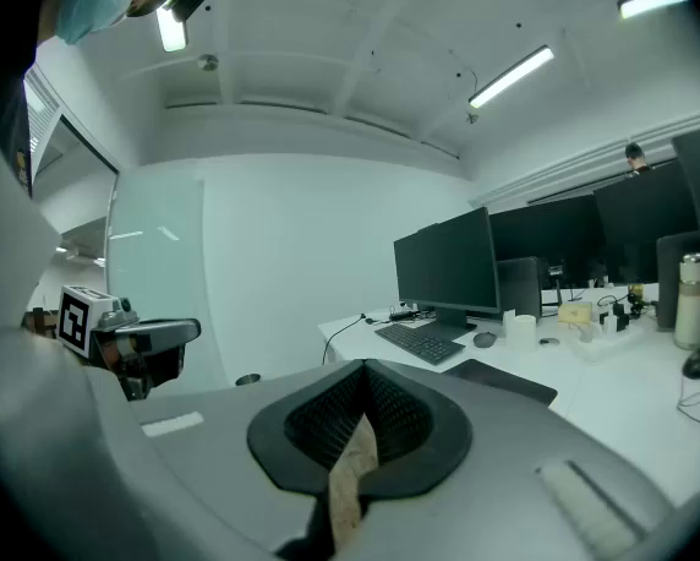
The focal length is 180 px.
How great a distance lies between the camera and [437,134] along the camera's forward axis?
9.028ft

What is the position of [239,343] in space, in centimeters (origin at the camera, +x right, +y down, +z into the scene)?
(-105.5, 60.2, 159.0)

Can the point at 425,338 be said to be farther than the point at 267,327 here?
No

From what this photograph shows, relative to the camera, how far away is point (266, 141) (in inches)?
71.45

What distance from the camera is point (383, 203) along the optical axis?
2253 mm

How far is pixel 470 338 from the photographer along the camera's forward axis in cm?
56.6

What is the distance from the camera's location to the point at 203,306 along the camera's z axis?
148.4 centimetres

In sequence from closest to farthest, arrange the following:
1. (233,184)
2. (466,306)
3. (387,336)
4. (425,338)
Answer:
(466,306) < (425,338) < (387,336) < (233,184)

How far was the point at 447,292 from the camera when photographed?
62.9cm

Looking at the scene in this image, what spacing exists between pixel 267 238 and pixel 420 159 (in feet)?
9.214

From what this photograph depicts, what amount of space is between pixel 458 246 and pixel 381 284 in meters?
1.586

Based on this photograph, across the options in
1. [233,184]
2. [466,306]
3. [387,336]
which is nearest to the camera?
[466,306]

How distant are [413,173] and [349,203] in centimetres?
133.6

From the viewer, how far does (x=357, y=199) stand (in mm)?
2132

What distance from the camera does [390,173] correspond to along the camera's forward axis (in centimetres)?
237.3

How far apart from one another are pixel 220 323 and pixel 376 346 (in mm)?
1574

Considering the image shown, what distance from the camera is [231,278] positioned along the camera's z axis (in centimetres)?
160.8

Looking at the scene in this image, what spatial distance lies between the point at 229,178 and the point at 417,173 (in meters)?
2.641

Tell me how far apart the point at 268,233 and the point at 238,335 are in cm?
102.7

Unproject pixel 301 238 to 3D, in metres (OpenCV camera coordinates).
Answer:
(-0.505, -0.435, 1.863)

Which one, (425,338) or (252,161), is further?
(252,161)

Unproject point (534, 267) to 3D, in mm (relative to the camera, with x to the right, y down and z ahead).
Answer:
(612, -37, 449)

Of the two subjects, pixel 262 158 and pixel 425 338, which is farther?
pixel 262 158
